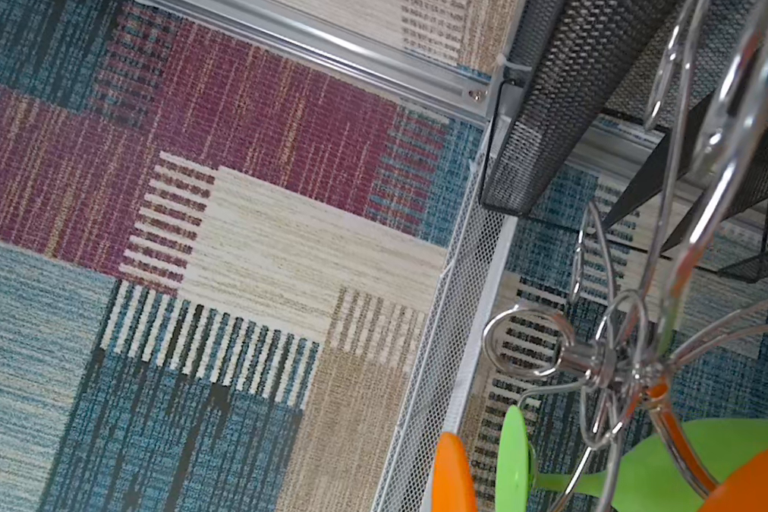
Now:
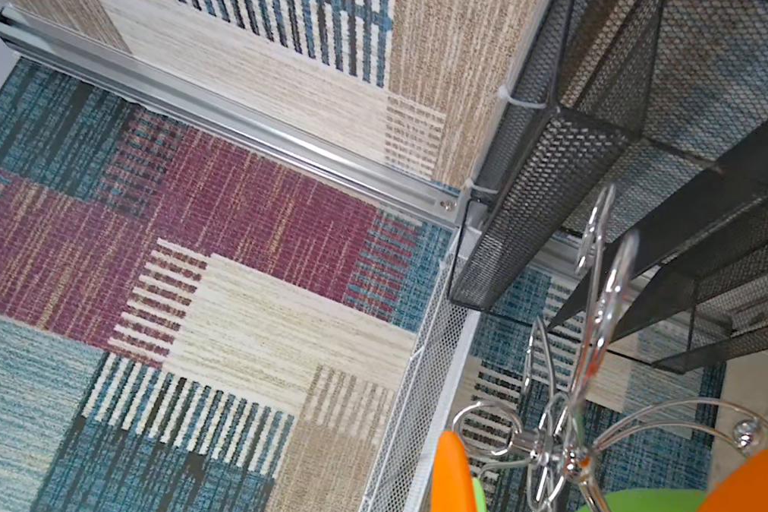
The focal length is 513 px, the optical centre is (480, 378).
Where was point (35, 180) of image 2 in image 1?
[24, 91]
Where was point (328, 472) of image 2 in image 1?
[358, 401]
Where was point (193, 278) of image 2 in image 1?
[202, 195]
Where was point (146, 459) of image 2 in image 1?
[169, 391]
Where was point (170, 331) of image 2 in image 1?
[182, 255]
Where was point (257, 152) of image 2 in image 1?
[260, 44]
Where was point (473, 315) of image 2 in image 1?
[510, 222]
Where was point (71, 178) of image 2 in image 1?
[62, 87]
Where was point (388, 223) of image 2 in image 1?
[410, 122]
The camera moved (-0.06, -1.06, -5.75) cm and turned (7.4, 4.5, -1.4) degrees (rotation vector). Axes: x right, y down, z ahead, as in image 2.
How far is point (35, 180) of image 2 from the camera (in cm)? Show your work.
In image 1: (24, 91)
Lens distortion: small, but non-square pixels can throw off triangulation
Estimated depth ≈ 57.3 cm
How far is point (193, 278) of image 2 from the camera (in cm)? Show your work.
In image 1: (202, 195)
Lens distortion: small, but non-square pixels can throw off triangulation
Estimated depth ≈ 59.9 cm
